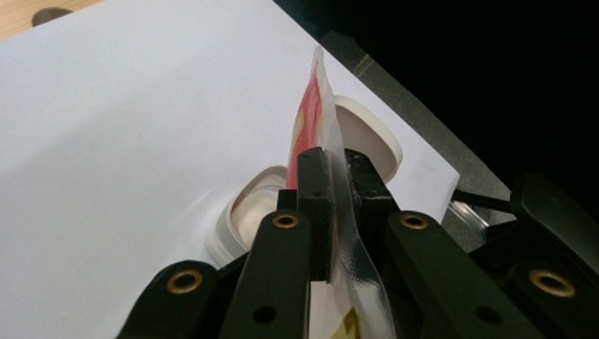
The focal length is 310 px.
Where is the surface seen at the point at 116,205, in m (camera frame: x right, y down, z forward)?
(-0.167, 0.033, 0.279)

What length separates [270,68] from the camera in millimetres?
412

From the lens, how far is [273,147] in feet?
1.210

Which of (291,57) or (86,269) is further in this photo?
(291,57)

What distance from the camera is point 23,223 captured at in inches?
9.71

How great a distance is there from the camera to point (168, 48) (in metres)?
0.361

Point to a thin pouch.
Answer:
(318, 115)

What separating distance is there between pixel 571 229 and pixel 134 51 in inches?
22.37

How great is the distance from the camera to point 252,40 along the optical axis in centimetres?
41.7

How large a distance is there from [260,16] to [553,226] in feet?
1.557

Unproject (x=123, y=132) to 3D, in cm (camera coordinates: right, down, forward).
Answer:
(-17.6, -3.8, 30.6)

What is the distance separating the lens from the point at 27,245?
0.796 feet

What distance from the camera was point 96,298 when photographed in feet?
0.813

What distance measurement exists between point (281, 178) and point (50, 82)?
0.248 meters

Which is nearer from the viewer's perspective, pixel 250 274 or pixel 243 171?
pixel 250 274

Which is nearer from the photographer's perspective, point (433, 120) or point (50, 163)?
point (50, 163)

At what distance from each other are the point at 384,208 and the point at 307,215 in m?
0.021

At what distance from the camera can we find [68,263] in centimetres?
24.9
